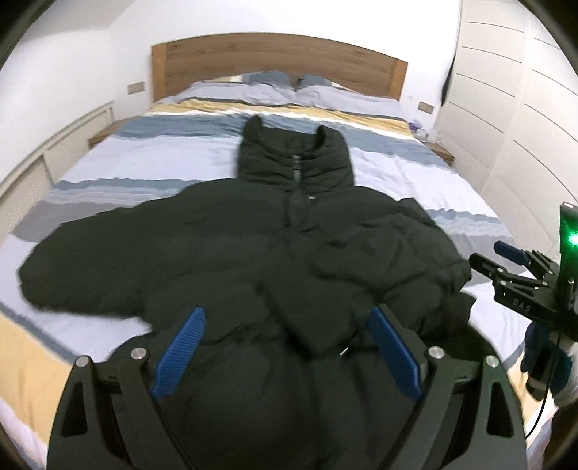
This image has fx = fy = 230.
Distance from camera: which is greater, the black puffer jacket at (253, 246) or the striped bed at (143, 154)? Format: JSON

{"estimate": "striped bed"}

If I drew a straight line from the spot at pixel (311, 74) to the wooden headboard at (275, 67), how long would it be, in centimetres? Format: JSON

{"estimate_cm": 25.2}

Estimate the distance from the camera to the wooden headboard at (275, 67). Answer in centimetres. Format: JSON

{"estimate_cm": 121.8}

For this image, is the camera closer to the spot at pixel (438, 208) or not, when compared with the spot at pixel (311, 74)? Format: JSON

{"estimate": true}

